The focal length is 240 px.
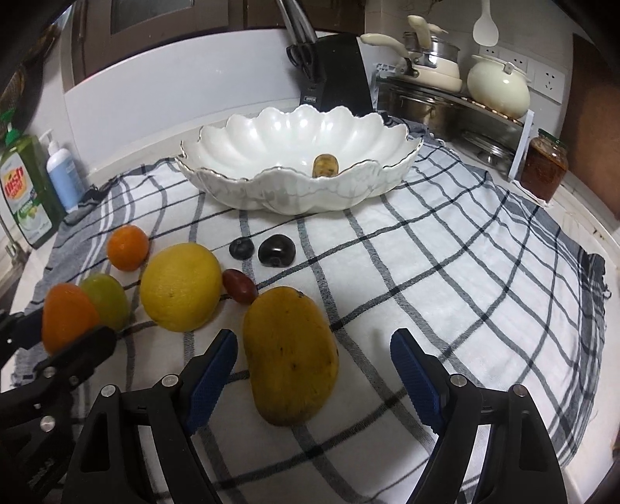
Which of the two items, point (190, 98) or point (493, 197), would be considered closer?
point (493, 197)

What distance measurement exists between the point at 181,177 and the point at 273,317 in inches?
12.30

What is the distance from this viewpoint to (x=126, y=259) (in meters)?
0.171

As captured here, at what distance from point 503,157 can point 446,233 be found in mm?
342

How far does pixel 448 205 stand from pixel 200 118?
49.0 centimetres

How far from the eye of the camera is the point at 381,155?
0.293 meters

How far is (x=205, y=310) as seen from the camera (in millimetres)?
132

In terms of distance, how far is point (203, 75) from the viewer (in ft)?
1.076

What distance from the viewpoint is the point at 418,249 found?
20.4 cm

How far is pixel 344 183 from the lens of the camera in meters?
0.170

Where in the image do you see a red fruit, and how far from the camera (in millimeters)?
(239, 285), 158 millimeters

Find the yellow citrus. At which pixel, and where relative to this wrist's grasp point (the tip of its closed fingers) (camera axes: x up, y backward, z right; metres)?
[180,287], offset (0.025, 0.010, -0.075)

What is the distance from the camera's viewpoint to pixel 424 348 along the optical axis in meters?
0.140

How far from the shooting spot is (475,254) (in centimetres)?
20.2

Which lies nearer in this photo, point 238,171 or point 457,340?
point 457,340

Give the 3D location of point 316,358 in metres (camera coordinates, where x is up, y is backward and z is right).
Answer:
(-0.044, -0.109, 0.001)

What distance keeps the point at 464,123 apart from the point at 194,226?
0.652m

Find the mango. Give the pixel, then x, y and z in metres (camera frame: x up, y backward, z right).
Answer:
(291, 355), at (-0.042, -0.107, -0.011)

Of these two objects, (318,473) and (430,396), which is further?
(318,473)

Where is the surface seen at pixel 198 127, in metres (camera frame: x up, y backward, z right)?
(0.288, -0.393, -0.237)

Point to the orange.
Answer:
(66, 322)
